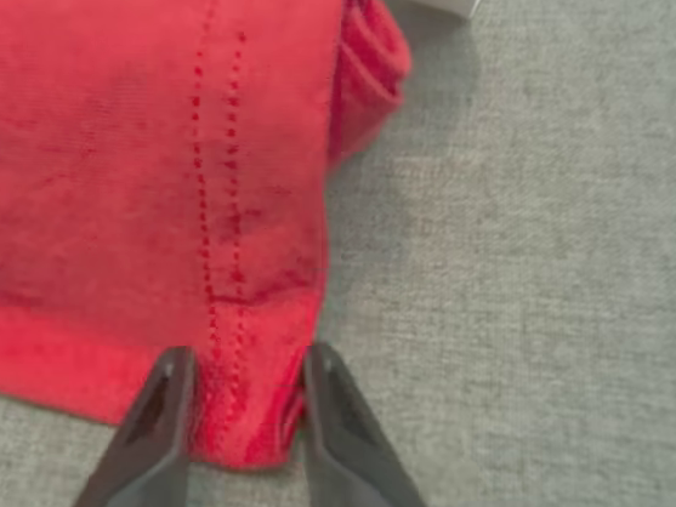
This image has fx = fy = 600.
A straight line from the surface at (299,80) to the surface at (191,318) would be 1.6 inches long.
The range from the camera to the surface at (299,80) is 3.2 inches.
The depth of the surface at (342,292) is 4.4 inches.
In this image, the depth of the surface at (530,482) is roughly 3.6 inches.
